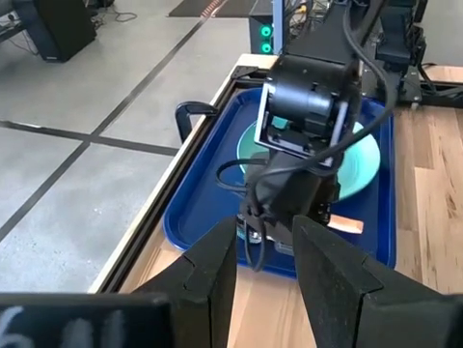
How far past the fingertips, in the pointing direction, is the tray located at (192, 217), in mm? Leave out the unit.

380

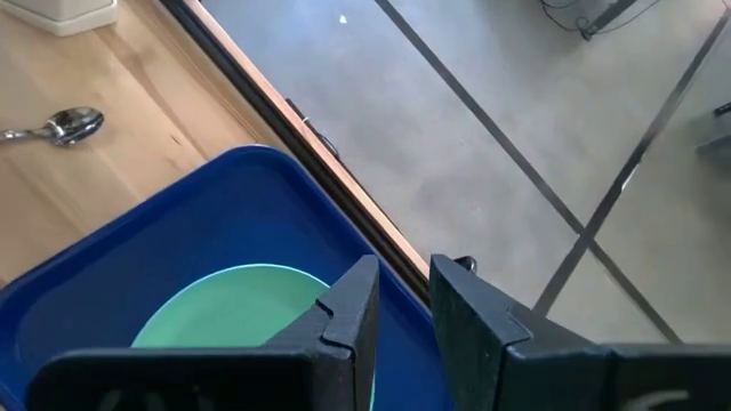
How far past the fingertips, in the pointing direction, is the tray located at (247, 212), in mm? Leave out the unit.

331

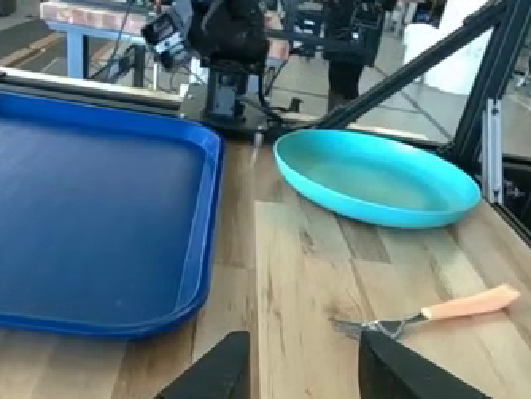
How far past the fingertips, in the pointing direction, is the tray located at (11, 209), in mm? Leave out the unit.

354

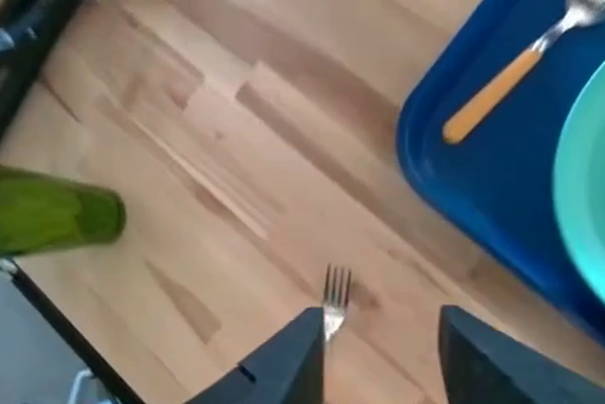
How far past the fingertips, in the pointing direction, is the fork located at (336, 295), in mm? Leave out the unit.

293

